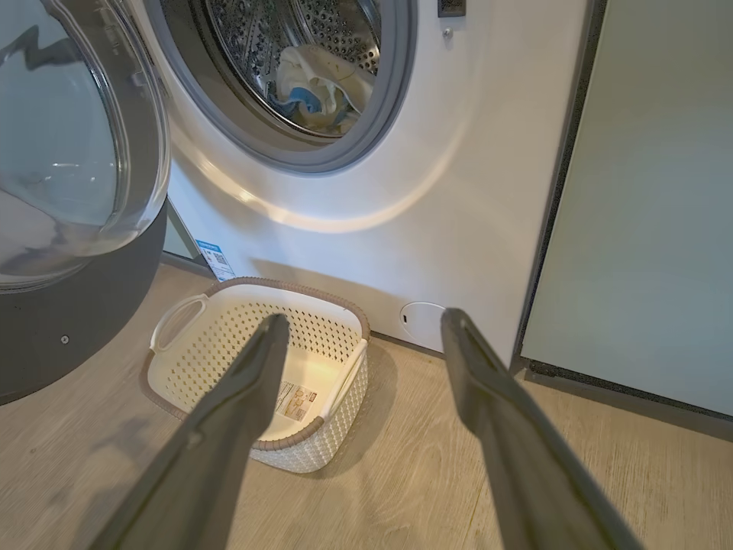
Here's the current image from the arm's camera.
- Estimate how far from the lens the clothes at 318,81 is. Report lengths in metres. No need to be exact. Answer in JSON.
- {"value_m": 0.51}
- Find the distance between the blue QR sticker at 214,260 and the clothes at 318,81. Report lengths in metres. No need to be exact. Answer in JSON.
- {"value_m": 0.40}
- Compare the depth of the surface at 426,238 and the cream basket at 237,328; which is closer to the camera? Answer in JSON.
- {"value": "surface at 426,238"}
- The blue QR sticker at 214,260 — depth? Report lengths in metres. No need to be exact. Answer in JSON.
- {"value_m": 0.74}
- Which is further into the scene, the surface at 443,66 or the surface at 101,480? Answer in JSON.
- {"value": "surface at 101,480"}
